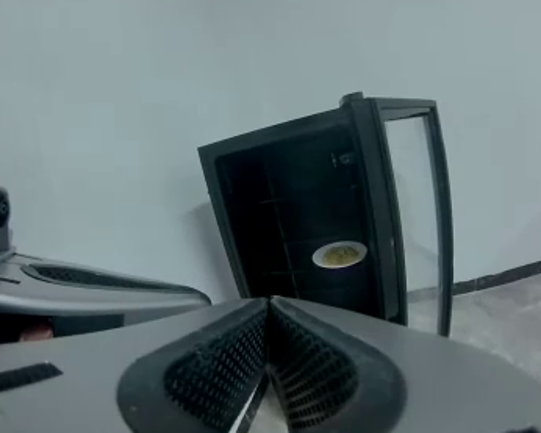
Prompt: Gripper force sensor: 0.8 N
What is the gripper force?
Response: The gripper force reads 0.8 N.

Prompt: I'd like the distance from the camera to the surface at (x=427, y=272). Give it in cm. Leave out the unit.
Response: 74.6

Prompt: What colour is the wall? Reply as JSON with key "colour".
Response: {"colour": "white"}

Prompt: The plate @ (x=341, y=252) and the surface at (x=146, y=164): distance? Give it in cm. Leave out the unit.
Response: 61.5

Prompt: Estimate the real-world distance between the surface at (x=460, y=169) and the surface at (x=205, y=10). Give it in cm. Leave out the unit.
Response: 156.0

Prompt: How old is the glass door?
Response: I can't tell the door's age from the photo.

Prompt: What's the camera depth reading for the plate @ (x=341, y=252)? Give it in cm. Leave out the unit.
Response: 67.1

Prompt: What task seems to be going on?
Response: Handling a plate in an open microwave-like box

